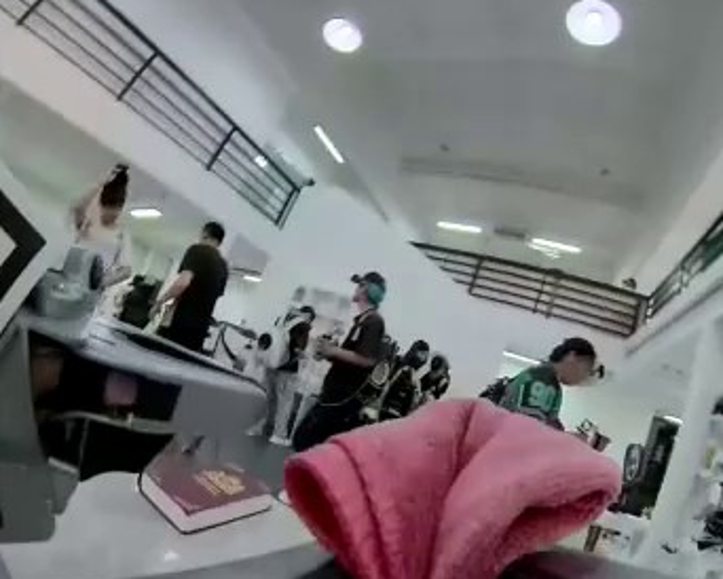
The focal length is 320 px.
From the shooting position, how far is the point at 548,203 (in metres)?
5.994

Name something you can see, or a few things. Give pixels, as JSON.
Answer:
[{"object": "cloth", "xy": [438, 542]}]

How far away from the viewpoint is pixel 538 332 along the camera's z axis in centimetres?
429.1

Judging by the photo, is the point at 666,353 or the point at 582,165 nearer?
the point at 666,353

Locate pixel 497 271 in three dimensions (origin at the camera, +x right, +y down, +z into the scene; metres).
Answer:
(2.245, -0.372, 5.100)

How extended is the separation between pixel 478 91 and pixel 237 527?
6.029 metres

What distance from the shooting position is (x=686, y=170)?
9.834 ft

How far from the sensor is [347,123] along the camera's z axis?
6.571 m

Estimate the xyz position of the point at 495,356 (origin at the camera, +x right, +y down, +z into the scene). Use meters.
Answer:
(1.505, 0.714, 3.330)

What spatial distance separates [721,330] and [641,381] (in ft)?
8.295

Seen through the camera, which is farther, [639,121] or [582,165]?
[582,165]

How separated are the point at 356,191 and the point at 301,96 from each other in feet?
8.658

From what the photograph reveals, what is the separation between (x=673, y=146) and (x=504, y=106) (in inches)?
105.23

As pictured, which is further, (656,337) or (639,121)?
(639,121)

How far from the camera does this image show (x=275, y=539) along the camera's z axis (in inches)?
18.71

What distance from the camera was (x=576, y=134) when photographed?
4395 millimetres

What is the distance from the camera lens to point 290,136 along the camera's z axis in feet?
22.497

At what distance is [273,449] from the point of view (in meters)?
2.993
